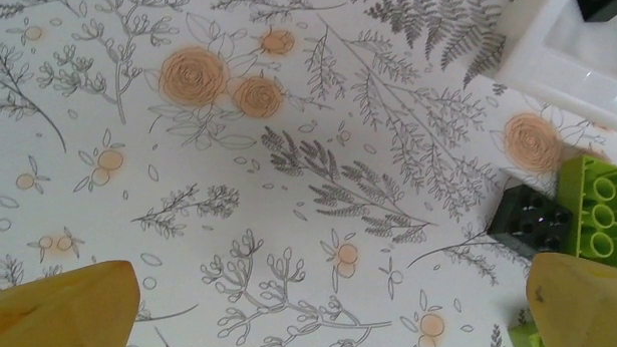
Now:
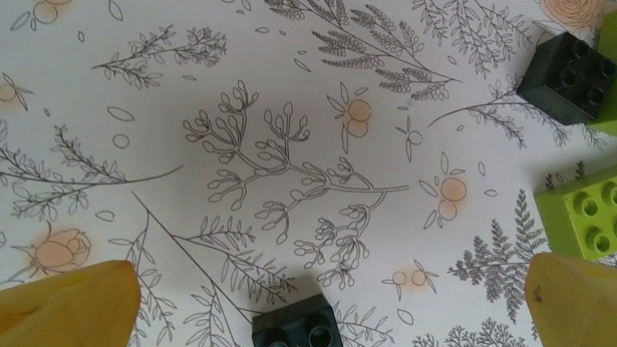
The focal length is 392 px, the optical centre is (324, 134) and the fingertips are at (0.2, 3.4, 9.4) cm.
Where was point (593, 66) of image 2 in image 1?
[549, 215]
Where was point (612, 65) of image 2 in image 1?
[565, 215]
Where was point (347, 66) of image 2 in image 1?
[338, 215]
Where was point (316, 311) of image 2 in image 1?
out of view
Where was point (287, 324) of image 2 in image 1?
out of view
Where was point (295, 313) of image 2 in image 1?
out of view
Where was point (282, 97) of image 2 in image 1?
[282, 243]
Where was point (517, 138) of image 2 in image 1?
[489, 276]
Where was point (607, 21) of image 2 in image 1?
[563, 169]
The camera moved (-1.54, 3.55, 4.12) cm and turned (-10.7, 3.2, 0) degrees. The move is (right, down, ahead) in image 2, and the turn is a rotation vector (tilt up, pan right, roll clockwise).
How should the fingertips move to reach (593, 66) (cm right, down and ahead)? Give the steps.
Match in image 1: (549, 215)
Lens distortion: small
Corrected for the turn = (549, 215) rotated by (10.7, -3.2, 0) degrees = (517, 139)
Shift in x = 517 − 593 = -76 px
Pixels from centre = 517 − 324 = 193 px
Depth = (focal length × move right − pixels from centre × move ahead) ÷ shift = (392 × (-1.54) − 193 × 4.12) ÷ (-76) = (-603.68 − 795.16) ÷ (-76) = -1398.84 ÷ (-76) = 18.4 cm
Right of the camera ≈ 12.8 cm
Down from the camera ≈ -3.2 cm
Offset = (right, down, depth) − fingertips = (12.8, -3.2, 18.4) − (0.2, 3.4, 9.4) = (12.6, -6.6, 9.0) cm
Would closing now pinch that exact spot? no
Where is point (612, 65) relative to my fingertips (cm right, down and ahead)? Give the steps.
Match in image 1: (565, 215)
Lens distortion: small
Corrected for the turn = (565, 215) rotated by (10.7, -3.2, 0) degrees = (531, 139)
Shift in x = 531 − 612 = -81 px
Pixels from centre = 531 − 324 = 207 px
Depth = (focal length × move right − pixels from centre × move ahead) ÷ shift = (392 × (-1.54) − 207 × 4.12) ÷ (-81) = (-603.68 − 852.84) ÷ (-81) = -1456.52 ÷ (-81) = 18.0 cm
Right of the camera ≈ 13.4 cm
Down from the camera ≈ -3.2 cm
Offset = (right, down, depth) − fingertips = (13.4, -3.2, 18.0) − (0.2, 3.4, 9.4) = (13.2, -6.6, 8.6) cm
Would closing now pinch that exact spot? no
